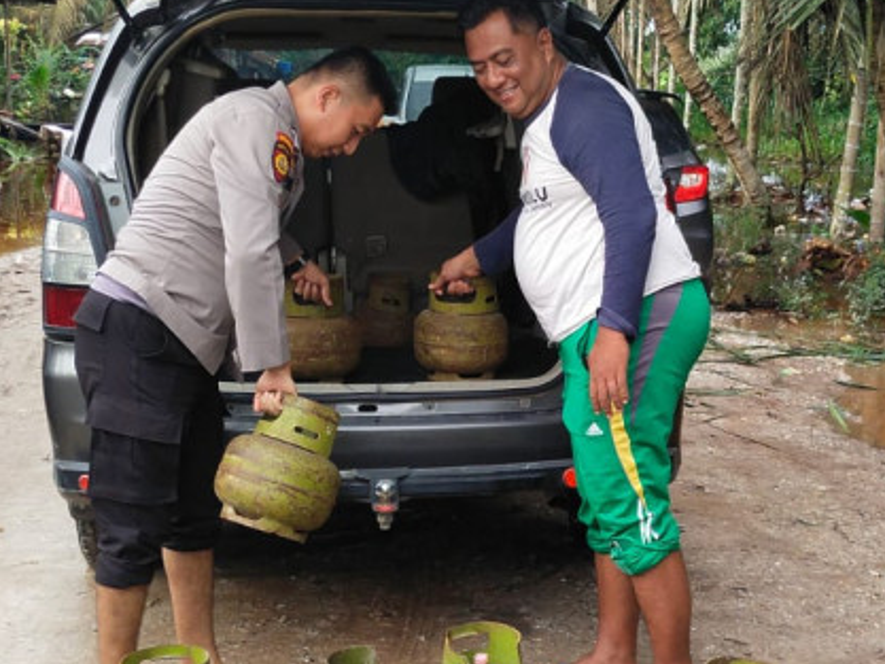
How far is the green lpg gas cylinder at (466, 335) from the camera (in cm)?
432.8
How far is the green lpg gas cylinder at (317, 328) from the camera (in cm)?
438.7
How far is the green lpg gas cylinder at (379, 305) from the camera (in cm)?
499.2
